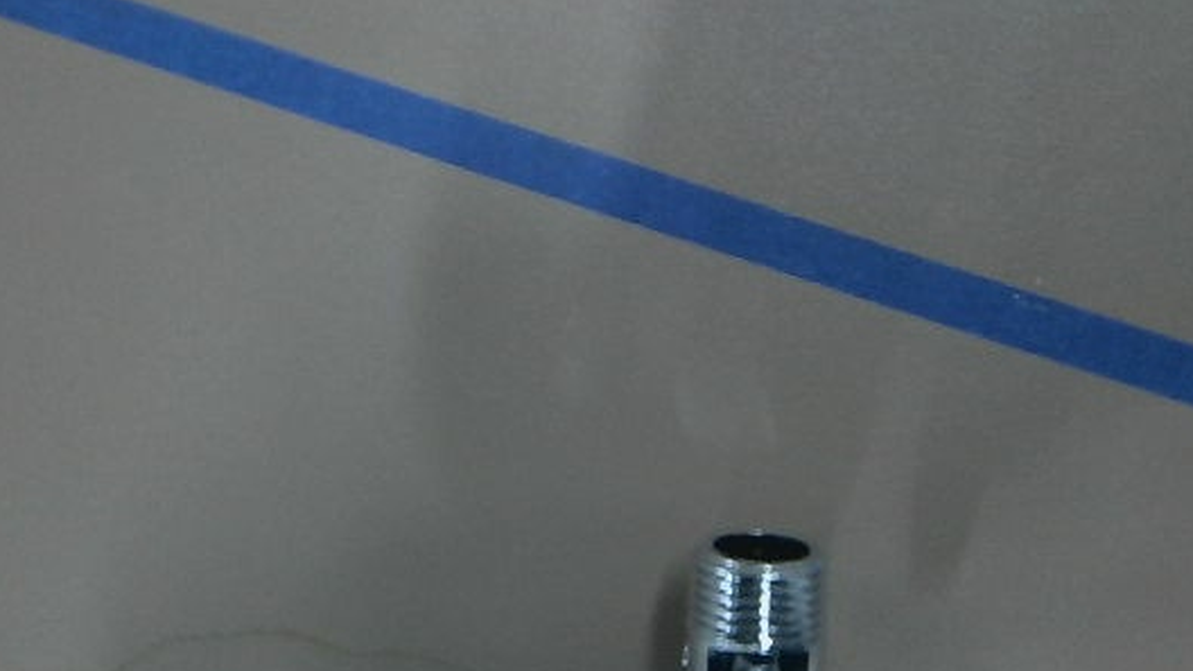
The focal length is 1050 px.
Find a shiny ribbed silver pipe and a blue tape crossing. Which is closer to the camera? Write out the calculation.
Shiny ribbed silver pipe: at (753, 629), depth ≈ 14.7 cm
Blue tape crossing: at (502, 150), depth ≈ 17.9 cm
Depths: 14.7 < 17.9
Closer: shiny ribbed silver pipe
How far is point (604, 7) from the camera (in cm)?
17.8
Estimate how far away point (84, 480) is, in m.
0.184
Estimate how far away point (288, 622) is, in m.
0.184
